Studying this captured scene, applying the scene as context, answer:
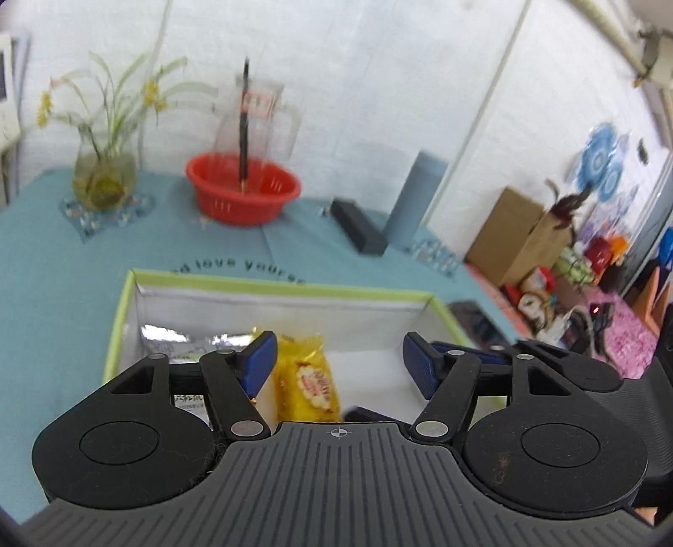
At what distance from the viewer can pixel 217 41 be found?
39.2cm

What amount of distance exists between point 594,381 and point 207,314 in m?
0.278

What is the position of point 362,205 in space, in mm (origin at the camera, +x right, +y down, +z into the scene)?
(43, -130, 694)

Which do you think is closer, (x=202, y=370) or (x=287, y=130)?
(x=202, y=370)

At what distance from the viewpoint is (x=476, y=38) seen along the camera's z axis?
0.501 m

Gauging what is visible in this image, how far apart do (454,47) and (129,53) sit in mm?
619

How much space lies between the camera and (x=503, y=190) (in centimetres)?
80.0

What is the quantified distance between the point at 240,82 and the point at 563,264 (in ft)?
3.379

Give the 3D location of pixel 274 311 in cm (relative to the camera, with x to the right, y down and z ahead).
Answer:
(-5.8, 4.0, 25.6)

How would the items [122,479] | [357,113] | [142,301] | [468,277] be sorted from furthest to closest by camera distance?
[468,277] > [357,113] > [142,301] > [122,479]

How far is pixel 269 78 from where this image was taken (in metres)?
0.464

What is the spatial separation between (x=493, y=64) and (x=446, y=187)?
0.334 m

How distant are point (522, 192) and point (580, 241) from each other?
25.84 inches

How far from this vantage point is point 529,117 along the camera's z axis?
2.193ft

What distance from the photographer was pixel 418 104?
0.577m

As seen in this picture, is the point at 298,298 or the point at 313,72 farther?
the point at 313,72

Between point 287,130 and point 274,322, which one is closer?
point 274,322

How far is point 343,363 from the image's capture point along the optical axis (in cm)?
31.5

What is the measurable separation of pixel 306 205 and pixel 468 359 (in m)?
0.529

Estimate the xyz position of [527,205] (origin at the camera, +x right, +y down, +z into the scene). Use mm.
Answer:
(496, -156, 731)

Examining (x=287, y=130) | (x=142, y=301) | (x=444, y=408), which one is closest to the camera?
(x=444, y=408)

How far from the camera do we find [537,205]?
70.5 cm

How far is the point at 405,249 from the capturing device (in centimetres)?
60.2
